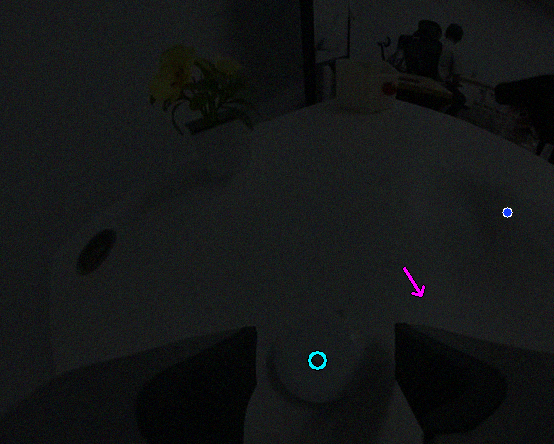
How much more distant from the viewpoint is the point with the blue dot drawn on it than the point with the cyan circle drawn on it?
Roughly 5.5 centimetres
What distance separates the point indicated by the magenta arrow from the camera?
Roughly 11.5 centimetres
